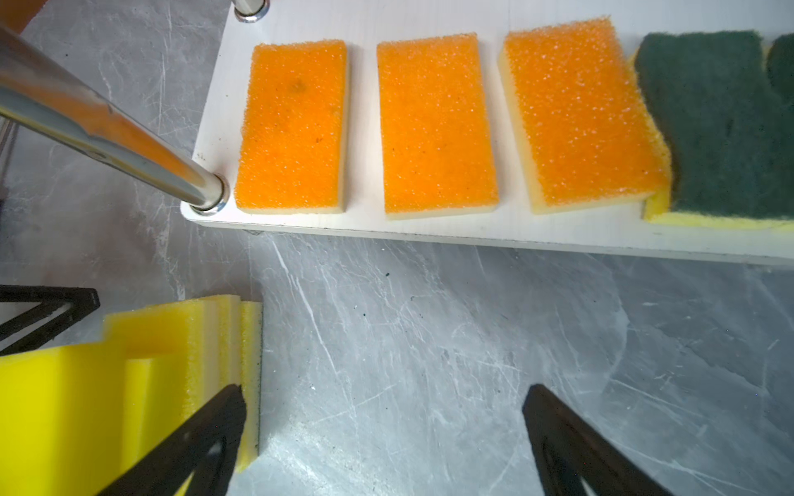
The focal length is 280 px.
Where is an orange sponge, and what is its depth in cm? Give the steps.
Location: (439, 172)
Opposite edges: (427, 39), (443, 214)
Size in the image = √((443 - 427)² + (214 - 39)²) = 176 px
Real size ≈ 11.6 cm
Depth = focal length × real size / size in the image = 280 × 11.6 / 176 = 18.5 cm
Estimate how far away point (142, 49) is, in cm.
32.6
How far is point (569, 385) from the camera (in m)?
0.21
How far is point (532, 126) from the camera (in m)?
0.17
